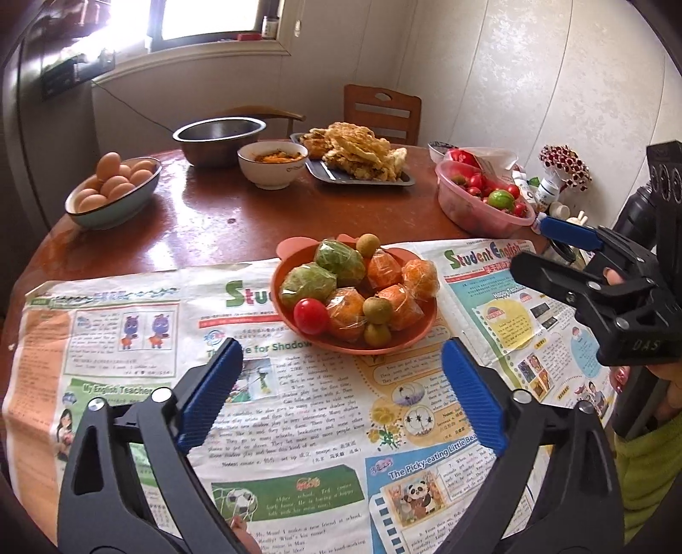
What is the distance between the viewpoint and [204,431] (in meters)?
0.069

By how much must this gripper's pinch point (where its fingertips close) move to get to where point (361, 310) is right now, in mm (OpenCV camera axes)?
(17, -4, 85)

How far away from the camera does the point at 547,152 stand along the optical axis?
53.8 centimetres

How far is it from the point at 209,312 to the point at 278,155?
0.314 m

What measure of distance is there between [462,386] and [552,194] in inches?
26.02

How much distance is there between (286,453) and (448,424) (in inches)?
5.27

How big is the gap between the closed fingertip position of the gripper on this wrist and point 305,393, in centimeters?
8.8

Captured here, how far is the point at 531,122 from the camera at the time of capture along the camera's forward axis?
0.643m

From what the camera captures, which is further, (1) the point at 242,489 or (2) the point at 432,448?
(2) the point at 432,448

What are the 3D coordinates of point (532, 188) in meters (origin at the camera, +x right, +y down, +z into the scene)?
(0.529, -0.233, 0.556)

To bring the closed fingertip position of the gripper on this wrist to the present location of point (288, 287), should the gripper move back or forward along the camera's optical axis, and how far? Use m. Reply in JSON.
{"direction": "forward", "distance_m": 0.086}

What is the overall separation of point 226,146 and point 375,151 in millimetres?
273

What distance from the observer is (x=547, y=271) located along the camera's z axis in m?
0.101

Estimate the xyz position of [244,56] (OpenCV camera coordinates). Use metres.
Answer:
(-0.415, -0.930, 0.788)

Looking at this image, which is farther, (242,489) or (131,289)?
(131,289)

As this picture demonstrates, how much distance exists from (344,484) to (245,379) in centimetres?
11.2

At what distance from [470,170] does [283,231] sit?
1.357ft

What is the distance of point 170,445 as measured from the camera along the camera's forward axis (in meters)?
0.046

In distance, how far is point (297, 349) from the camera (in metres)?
0.217

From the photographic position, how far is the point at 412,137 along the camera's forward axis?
1.171 meters

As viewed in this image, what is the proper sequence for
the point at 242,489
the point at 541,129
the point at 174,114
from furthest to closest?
the point at 174,114 > the point at 541,129 > the point at 242,489

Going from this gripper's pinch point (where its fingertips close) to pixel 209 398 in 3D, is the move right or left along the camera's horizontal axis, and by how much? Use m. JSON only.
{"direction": "left", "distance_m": 0.046}

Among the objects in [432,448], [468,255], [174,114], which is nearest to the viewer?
[432,448]

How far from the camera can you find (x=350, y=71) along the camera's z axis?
40.96 inches

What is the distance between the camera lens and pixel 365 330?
21.6cm

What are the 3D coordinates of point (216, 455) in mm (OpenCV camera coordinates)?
(-88, 130, 138)

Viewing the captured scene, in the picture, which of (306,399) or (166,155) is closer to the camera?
(306,399)
